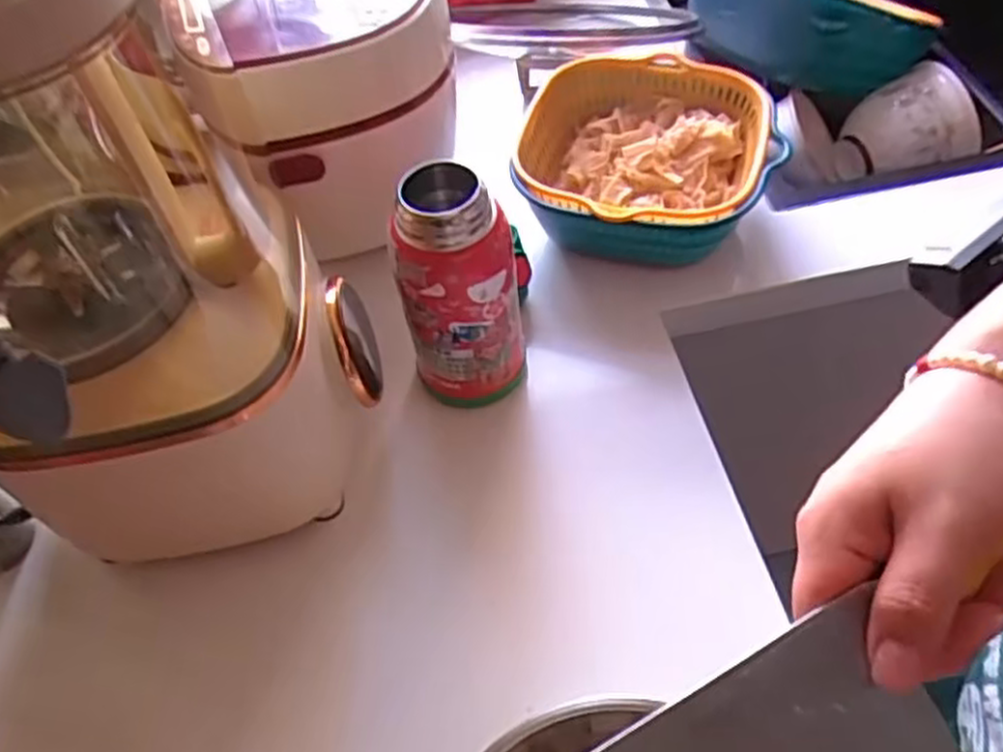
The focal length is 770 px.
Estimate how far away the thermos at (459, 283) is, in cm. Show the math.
Edge pixels: (435, 160), (492, 402)
Physical size parallel to the image plane ≈ 17.3 cm
Apparent size = √((492 - 435)² + (402 - 160)²) = 249 px
Depth = focal length · physical size / apparent size = 770 · 17.3 / 249 = 53.5 cm
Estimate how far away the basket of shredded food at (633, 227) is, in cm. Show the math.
Edge pixels: (509, 160), (788, 158)
Physical size parallel to the image plane ≈ 24.4 cm
Apparent size = √((788 - 509)² + (160 - 158)²) = 279 px
Depth = focal length · physical size / apparent size = 770 · 24.4 / 279 = 67.3 cm
